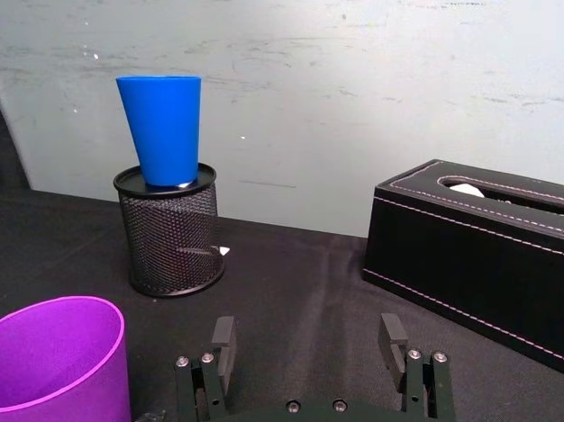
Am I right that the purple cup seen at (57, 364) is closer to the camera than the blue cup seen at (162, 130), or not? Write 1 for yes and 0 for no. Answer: 1
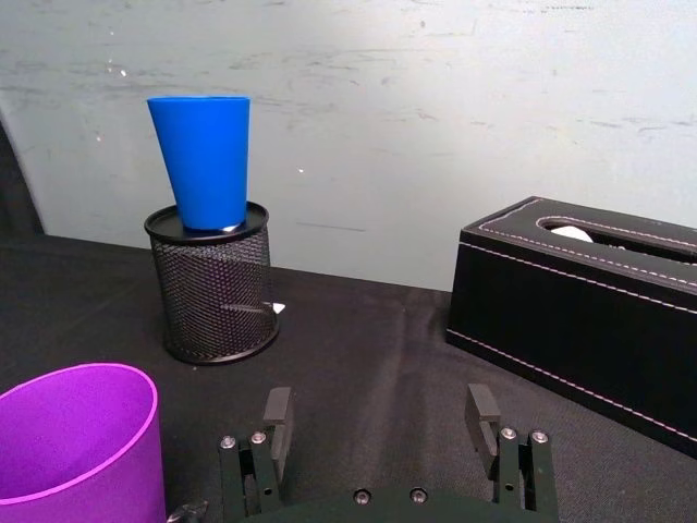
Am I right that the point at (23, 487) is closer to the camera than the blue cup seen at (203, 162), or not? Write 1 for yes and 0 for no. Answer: 1
